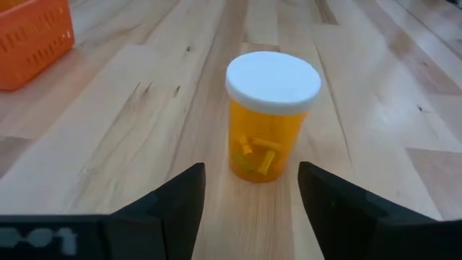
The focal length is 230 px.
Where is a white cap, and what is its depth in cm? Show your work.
Position in the image: (273, 80)
Endpoints: (226, 78), (320, 87)
Apparent size = sqrt((320 - 226)**2 + (87 - 78)**2) = 94 px
Actual size ~ 4.1 cm
Depth = focal length * actual size / apparent size = 230 * 4.1 / 94 = 10.0 cm
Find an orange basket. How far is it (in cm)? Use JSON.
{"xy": [36, 24], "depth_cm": 19.6}
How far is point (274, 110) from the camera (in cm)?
9.7
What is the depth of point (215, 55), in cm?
25.3
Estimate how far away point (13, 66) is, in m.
0.185
